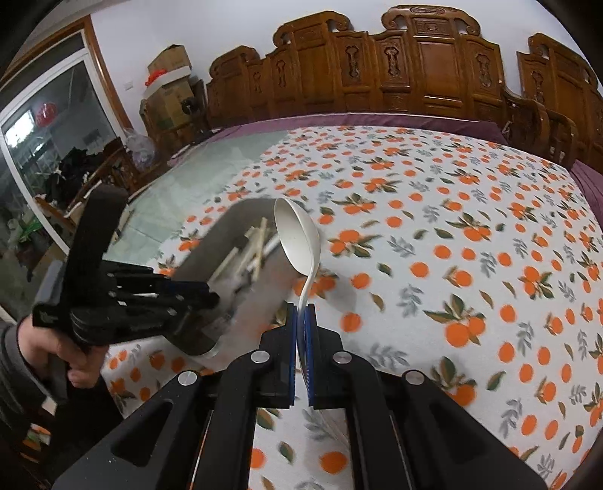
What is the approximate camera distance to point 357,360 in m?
0.08

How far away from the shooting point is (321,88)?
3.614 ft

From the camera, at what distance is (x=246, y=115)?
1.49 m

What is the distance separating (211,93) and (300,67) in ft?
2.96

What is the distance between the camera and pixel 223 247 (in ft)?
1.03

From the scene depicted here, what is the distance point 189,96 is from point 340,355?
2232 mm

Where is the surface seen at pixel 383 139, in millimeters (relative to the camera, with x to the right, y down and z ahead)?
(196, -270, 475)

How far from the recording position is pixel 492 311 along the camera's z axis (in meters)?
0.17

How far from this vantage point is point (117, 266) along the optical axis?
0.19 metres

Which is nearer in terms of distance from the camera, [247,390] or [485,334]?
[247,390]

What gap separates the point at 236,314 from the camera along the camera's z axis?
184 millimetres

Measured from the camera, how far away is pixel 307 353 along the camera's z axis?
8.5 centimetres

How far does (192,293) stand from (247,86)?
5.619 ft

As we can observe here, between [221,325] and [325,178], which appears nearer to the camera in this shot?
[221,325]

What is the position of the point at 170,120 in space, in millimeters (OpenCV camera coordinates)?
(-1067, -1110, 1464)

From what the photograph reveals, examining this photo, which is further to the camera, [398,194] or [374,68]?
[374,68]

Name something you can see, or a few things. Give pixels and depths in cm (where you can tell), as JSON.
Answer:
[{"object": "tray", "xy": [241, 205], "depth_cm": 31.9}, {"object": "large white ladle", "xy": [298, 237]}, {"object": "tablecloth", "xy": [452, 225], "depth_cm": 25.5}]

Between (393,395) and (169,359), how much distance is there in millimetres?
263
